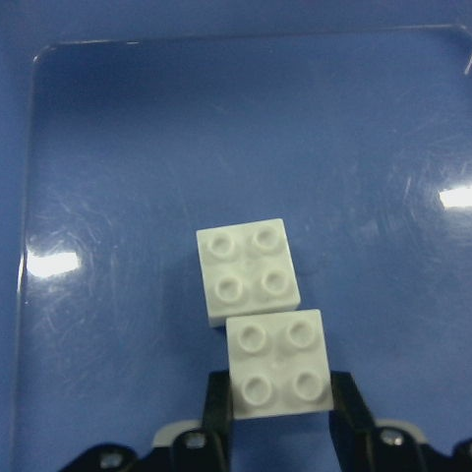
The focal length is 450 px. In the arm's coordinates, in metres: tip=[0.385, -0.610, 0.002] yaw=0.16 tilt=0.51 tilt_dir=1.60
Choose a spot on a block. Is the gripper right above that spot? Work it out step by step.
Block: at (278, 358)
Where the gripper would land: (281, 403)
Error right in the picture ≈ -0.004 m
Error up in the picture ≈ 0.012 m
Picture right, in the arm's axes = (cos(yaw), sin(yaw)) = (cos(0.16), sin(0.16)) = (0.987, 0.159)
Picture up, in the arm's axes = (-sin(yaw), cos(yaw)) = (-0.159, 0.987)
Move = error right * picture right + error up * picture up = -0.004 * (0.987, 0.159) + 0.012 * (-0.159, 0.987) = (-0.006, 0.011) m
New position = tip + move = (0.385, -0.610) + (-0.006, 0.011) = (0.379, -0.599) m
Distance to move = sqrt((-0.006)^2 + 0.011^2) = 0.013 m
Lined up (within 0.02 m)? 0.013 < 0.02, so yes
